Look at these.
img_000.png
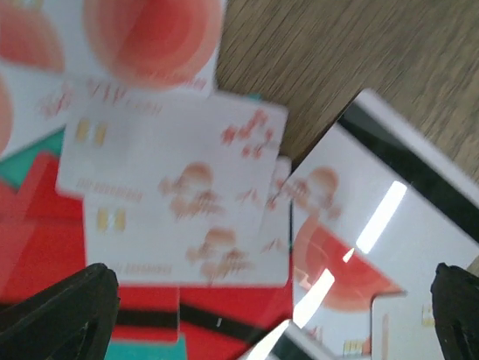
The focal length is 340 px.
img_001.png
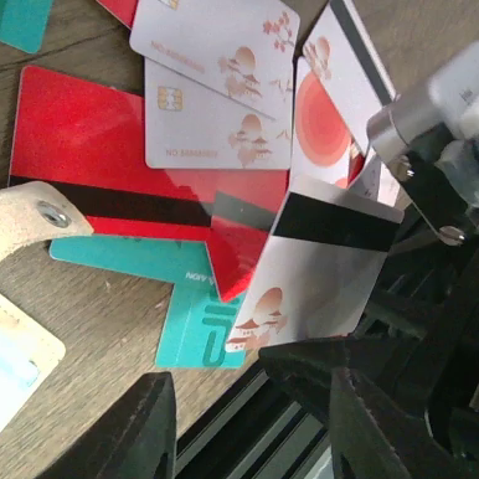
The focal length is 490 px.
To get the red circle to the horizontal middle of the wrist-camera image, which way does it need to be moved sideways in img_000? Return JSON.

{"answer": "right"}

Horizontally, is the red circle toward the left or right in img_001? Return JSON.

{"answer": "right"}

